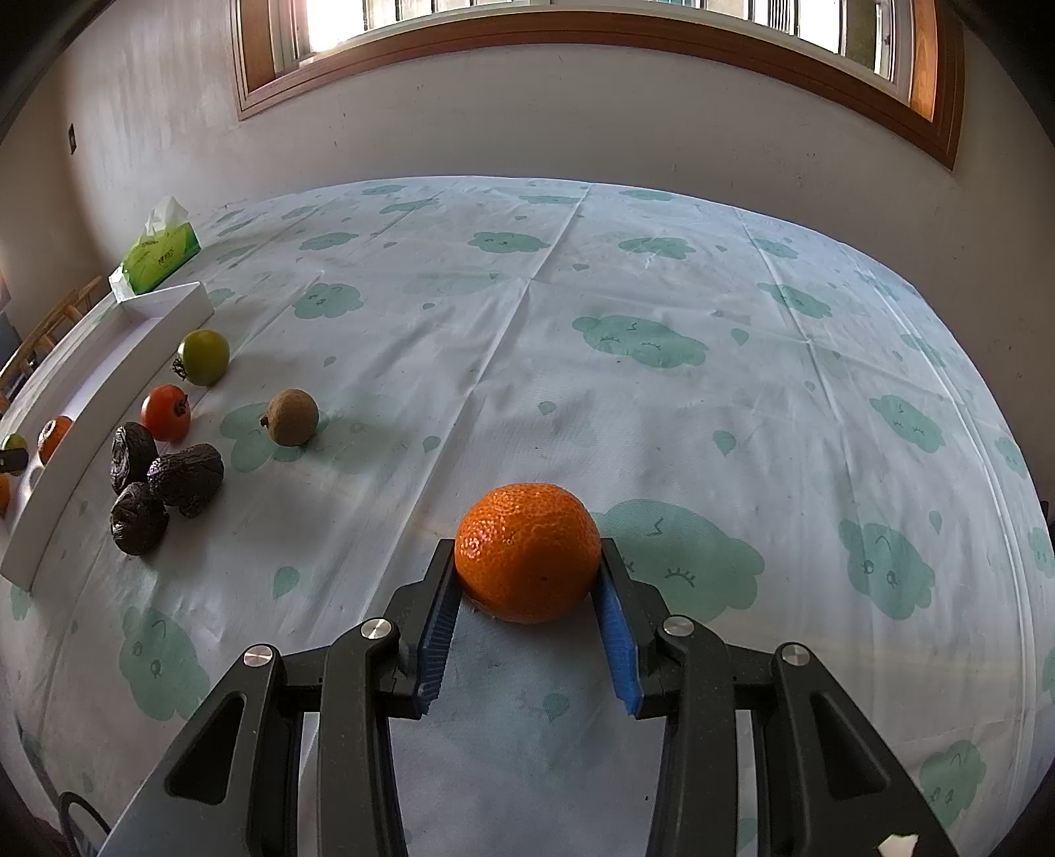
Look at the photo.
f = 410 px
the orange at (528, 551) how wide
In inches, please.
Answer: Probably around 1.5 inches.
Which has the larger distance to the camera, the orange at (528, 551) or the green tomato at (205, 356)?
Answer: My answer is the green tomato.
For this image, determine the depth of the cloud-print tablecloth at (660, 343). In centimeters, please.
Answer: 19.9 centimeters or so.
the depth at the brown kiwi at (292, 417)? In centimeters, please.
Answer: Its depth is about 14.7 centimeters.
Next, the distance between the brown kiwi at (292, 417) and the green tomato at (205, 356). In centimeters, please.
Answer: About 10.2 centimeters, straight-line.
